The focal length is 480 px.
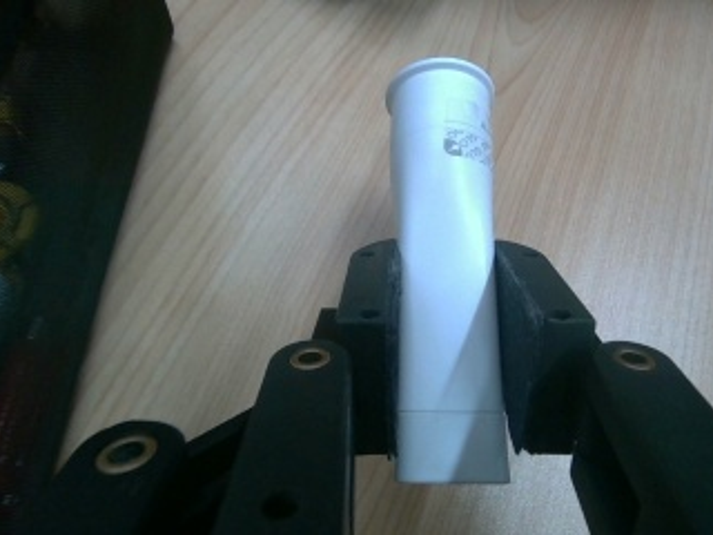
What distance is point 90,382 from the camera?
134 millimetres

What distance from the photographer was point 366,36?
7.38 inches

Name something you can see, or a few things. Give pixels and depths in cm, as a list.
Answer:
- white tube (444, 255): 9.5 cm

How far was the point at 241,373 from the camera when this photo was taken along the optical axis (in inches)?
5.22

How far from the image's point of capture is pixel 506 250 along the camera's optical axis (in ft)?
0.32

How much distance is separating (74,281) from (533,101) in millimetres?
158

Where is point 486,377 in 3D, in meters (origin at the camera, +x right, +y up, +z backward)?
(0.024, -0.020, -0.088)

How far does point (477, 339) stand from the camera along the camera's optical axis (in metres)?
0.09

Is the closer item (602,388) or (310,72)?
(602,388)

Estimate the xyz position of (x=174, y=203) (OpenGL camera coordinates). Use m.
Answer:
(-0.057, 0.020, -0.157)

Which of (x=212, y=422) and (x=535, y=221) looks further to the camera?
(x=535, y=221)

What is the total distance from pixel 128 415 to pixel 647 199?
0.548 feet

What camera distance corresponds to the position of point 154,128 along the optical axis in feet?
0.56

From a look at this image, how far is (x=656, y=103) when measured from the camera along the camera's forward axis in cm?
16.8

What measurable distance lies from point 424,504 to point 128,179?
0.431 ft

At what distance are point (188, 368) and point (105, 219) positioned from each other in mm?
53

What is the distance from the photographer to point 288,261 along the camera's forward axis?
0.479 ft

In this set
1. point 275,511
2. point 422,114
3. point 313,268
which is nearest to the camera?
point 275,511
